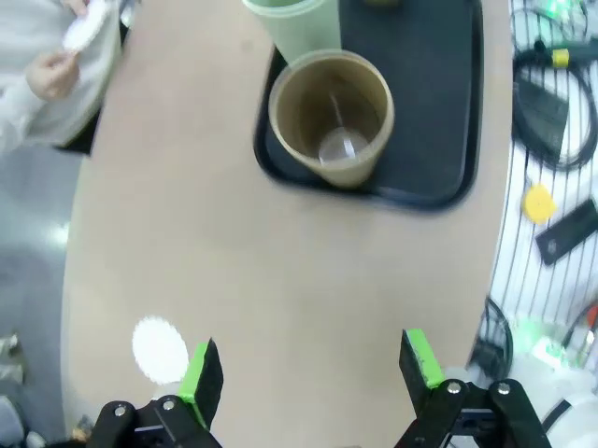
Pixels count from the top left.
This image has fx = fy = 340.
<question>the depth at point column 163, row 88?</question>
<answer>43.7 cm.</answer>
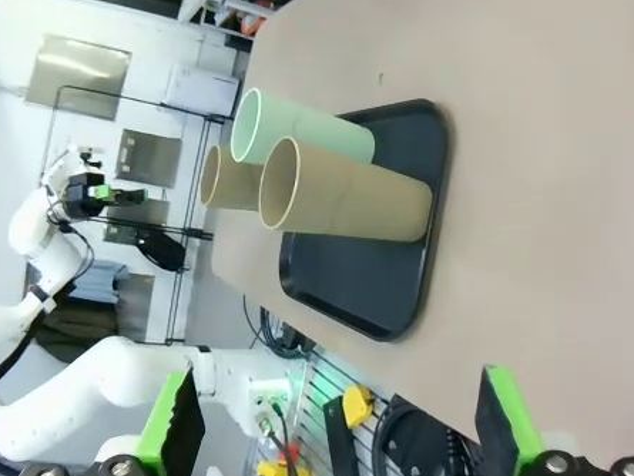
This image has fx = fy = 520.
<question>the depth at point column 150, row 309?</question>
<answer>425.5 cm.</answer>
